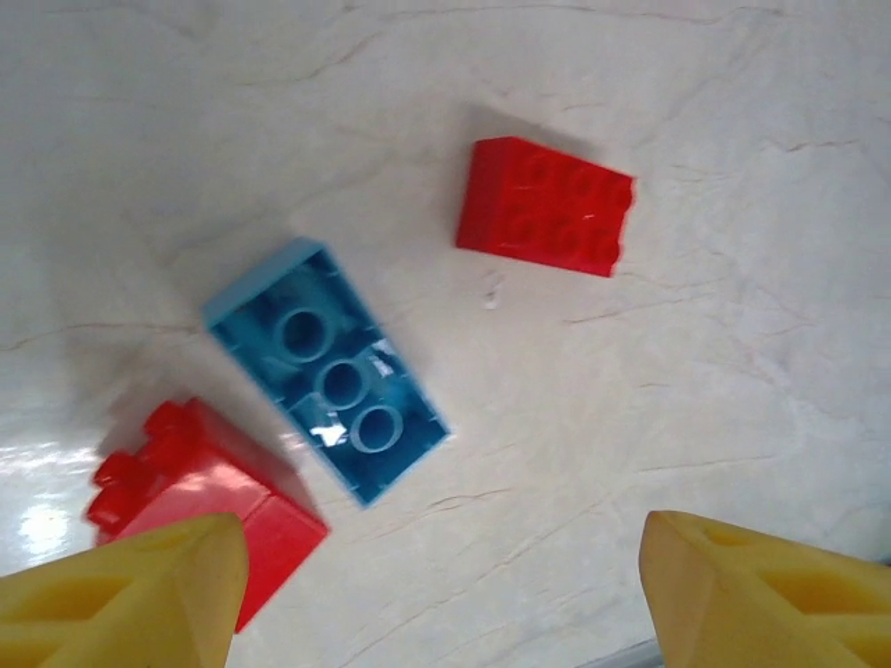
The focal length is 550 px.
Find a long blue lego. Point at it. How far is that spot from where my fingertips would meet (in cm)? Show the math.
Where the fingertips would meet: pixel (442, 542), depth: about 9.3 cm
Long blue lego: pixel (293, 320), depth: about 12.8 cm
Forward = object depth - fingertip depth = 12.8 - 9.3 = 3.5 cm
Right of the fingertips: about -3.4 cm
Down from the fingertips: about -3.9 cm
Straight-line distance = sqrt(forward^2 + right^2 + down^2) = sqrt(3.5^2 + (-3.4)^2 + (-3.9)^2) = 6.2 cm
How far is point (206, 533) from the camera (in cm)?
8.0
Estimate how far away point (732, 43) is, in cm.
19.8
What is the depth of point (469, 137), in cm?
15.8
